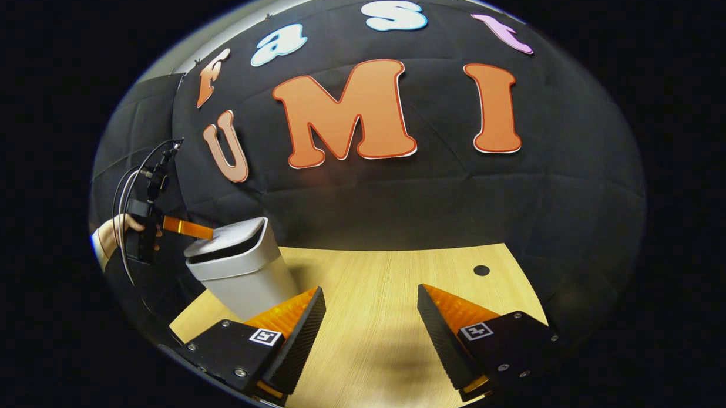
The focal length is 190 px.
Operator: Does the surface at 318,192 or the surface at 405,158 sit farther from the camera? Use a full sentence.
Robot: From the camera's viewpoint, the farther of the surface at 318,192 and the surface at 405,158 is the surface at 318,192.
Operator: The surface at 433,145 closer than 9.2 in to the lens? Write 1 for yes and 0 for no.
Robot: 0
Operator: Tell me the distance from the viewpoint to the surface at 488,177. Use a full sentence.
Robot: The range from the camera to the surface at 488,177 is 18.9 in.
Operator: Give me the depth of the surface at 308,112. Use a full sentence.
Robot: The surface at 308,112 sits 18.8 in from the camera.
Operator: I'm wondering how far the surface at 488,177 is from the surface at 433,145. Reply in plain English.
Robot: Straight-line distance, the surface at 433,145 to the surface at 488,177: 8.1 in.
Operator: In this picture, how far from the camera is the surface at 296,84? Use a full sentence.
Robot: The depth of the surface at 296,84 is 17.2 in.
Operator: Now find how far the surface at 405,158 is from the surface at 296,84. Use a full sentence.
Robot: The vector from the surface at 296,84 to the surface at 405,158 has a length of 16.4 in.
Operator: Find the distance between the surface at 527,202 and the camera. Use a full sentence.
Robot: The surface at 527,202 is at a depth of 19.0 in.
